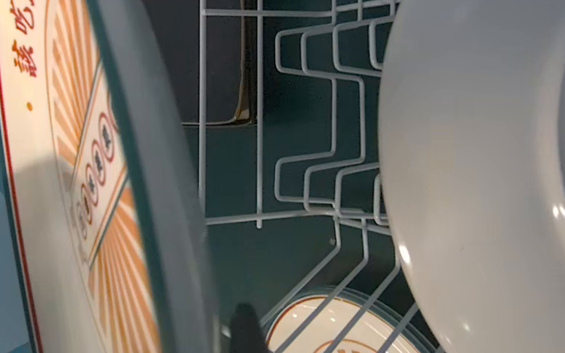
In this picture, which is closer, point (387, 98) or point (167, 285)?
point (167, 285)

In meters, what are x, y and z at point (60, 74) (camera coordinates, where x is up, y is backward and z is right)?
(0.030, -0.148, -0.072)

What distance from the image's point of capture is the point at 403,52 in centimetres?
16.6

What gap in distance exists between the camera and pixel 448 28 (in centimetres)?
16.5

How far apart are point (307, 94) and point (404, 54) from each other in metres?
0.253

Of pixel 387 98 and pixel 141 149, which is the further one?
pixel 387 98

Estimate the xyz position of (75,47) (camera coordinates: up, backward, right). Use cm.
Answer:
(3.4, -13.2, -6.0)

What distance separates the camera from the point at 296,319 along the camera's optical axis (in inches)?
17.24

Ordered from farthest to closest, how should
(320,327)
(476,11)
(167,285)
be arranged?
(320,327)
(476,11)
(167,285)

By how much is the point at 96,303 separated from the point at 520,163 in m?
0.141

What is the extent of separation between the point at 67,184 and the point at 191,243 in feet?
0.365

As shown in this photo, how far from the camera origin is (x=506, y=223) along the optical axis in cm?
17.3

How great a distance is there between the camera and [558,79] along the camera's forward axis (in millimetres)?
167

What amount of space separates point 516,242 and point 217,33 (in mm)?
320

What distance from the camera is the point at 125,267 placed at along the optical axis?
0.142 m

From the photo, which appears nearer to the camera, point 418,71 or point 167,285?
point 167,285

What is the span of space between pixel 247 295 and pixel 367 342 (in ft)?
0.460

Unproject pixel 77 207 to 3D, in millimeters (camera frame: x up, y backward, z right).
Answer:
(-10, -164, -71)

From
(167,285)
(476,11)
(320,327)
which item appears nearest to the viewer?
(167,285)

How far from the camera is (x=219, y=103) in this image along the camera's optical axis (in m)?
0.441

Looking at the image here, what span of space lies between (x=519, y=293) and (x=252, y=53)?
0.306m

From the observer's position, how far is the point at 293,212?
0.427 meters

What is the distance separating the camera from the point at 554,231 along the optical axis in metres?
0.175
